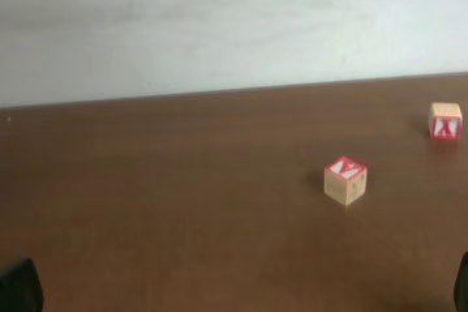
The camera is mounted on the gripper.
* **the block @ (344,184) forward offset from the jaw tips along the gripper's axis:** 26.5 centimeters
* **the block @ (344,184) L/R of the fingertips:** Right
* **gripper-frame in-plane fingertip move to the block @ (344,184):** 8.8 centimeters right / 15.2 centimeters down
